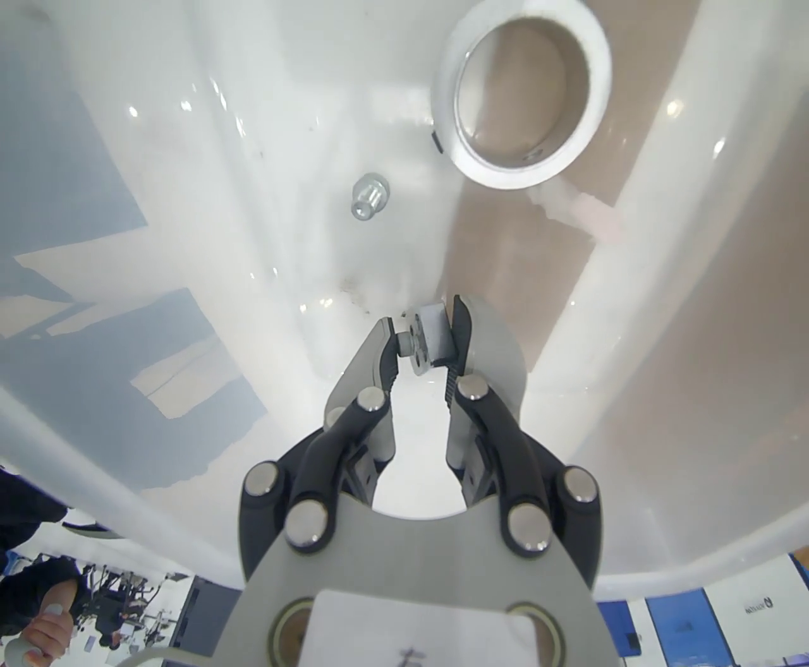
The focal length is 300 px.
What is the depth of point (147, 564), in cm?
342.1
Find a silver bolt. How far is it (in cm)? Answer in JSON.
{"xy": [370, 194], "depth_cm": 11.3}
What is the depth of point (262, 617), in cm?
4.5
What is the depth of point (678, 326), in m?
0.146
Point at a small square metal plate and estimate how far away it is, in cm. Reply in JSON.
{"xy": [431, 328], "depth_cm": 11.8}
